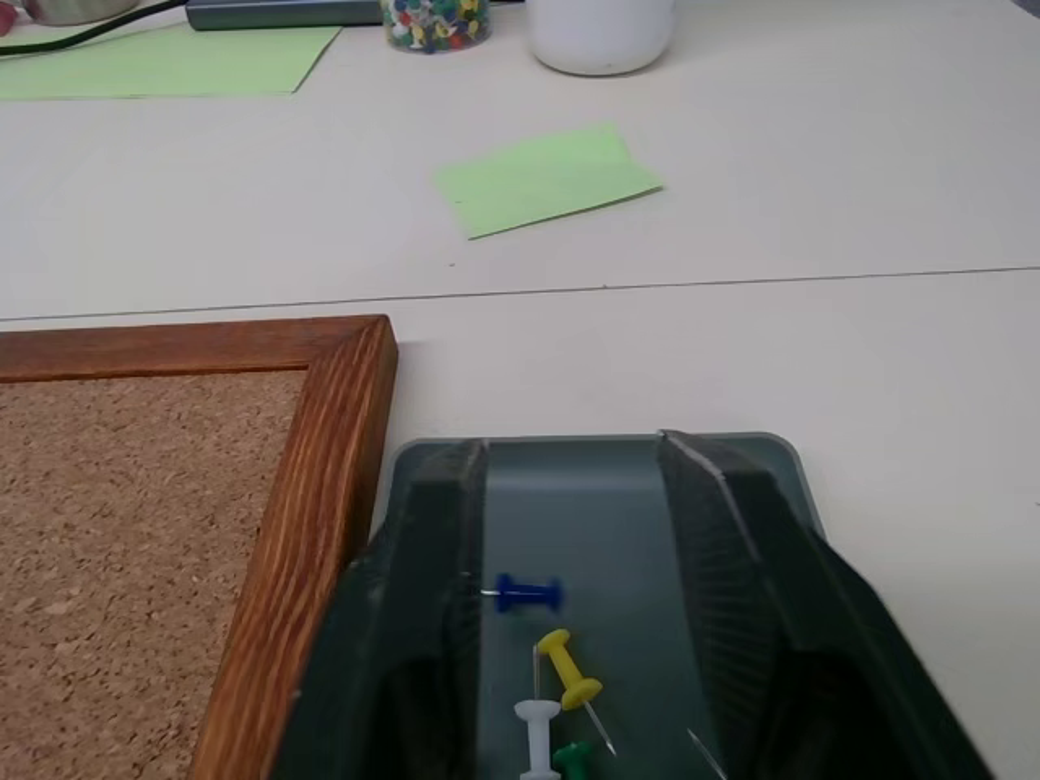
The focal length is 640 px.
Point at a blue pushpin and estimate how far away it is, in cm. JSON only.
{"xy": [511, 593], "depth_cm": 13.3}
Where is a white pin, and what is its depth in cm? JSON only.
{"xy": [537, 714], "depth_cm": 11.7}
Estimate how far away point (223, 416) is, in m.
0.161
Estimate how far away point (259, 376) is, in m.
0.170
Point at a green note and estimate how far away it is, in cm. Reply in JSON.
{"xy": [540, 179], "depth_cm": 25.6}
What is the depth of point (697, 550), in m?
0.078
